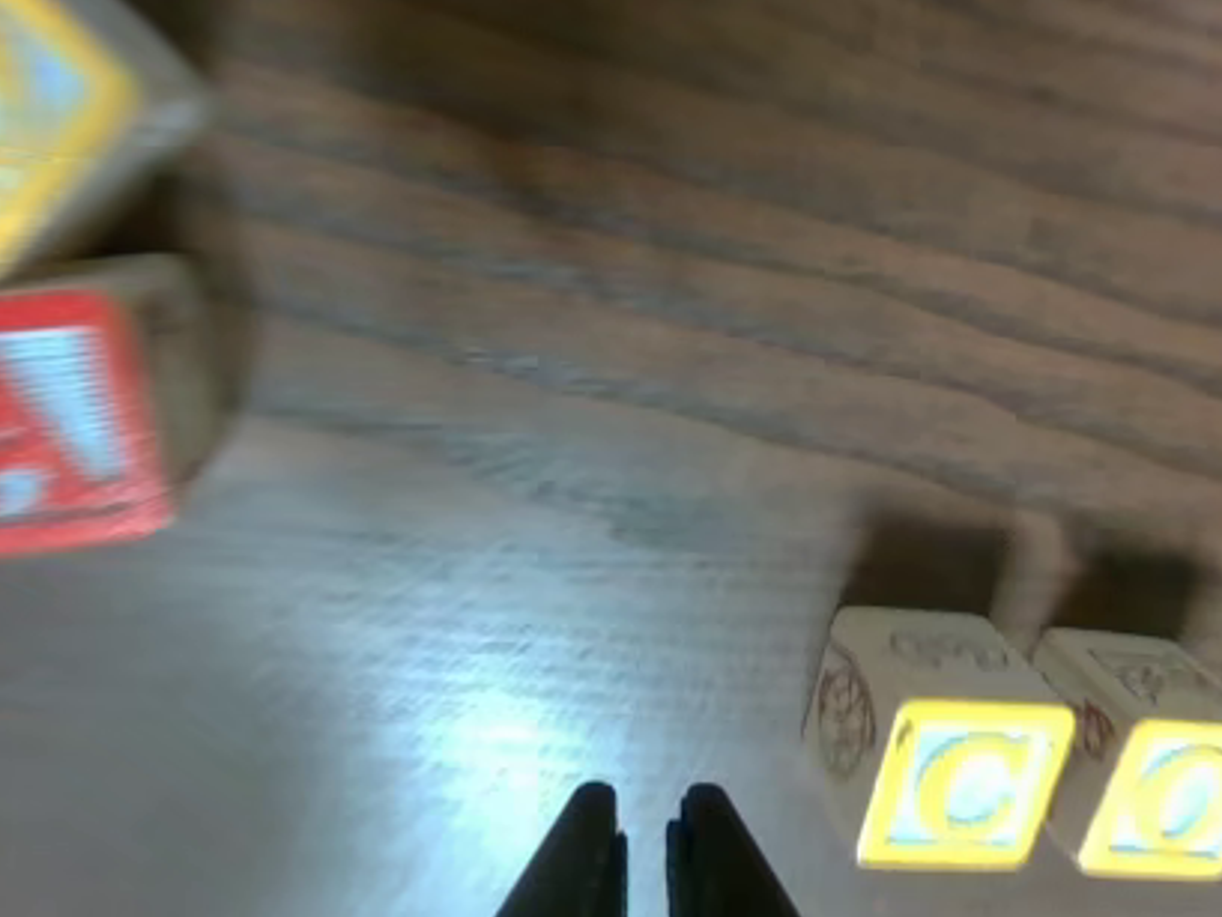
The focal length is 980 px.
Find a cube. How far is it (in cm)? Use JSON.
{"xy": [936, 718], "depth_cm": 14.4}
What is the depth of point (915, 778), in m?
0.148
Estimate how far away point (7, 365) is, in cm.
10.7
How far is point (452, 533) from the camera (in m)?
0.155
